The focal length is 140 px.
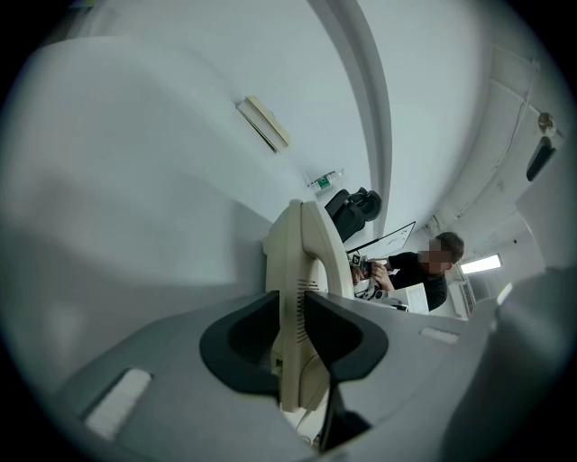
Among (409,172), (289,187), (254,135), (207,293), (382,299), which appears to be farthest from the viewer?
(409,172)

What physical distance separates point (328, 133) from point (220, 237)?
1.03 metres

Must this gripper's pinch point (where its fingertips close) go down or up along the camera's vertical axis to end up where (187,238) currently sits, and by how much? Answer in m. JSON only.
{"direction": "up", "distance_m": 0.045}

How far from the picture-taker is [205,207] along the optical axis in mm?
127

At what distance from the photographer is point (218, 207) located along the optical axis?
144mm

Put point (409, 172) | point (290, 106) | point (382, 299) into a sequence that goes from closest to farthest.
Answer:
point (382, 299) < point (290, 106) < point (409, 172)

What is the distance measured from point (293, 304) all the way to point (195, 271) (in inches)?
3.34

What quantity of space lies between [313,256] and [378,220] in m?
2.37

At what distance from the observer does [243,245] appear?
158 mm

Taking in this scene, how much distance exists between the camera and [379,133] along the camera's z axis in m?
0.86

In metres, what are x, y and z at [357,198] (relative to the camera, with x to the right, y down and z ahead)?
(0.431, -0.195, 0.829)

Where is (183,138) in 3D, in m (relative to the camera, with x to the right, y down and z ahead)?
(-0.131, -0.110, 0.122)

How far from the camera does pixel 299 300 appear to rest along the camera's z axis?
10.7cm

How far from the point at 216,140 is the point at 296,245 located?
0.699 feet

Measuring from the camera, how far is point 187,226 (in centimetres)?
10.1

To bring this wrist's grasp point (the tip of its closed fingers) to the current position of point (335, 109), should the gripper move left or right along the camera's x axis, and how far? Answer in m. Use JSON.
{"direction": "right", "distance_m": 0.277}

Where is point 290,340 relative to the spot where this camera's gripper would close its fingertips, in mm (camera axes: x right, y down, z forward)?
(-9, 43, -12)

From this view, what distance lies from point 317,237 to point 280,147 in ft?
1.47

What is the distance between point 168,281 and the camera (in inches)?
2.80

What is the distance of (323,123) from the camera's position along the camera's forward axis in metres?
0.76

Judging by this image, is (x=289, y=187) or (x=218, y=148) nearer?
(x=218, y=148)

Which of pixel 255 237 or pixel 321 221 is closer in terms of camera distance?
pixel 321 221

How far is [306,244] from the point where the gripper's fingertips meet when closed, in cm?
4.0

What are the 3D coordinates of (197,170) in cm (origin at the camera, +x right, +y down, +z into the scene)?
(-10.8, -6.8, 13.2)

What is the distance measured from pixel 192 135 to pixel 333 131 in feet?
3.22

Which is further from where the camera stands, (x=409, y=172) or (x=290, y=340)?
(x=409, y=172)

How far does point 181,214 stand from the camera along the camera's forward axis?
100 millimetres
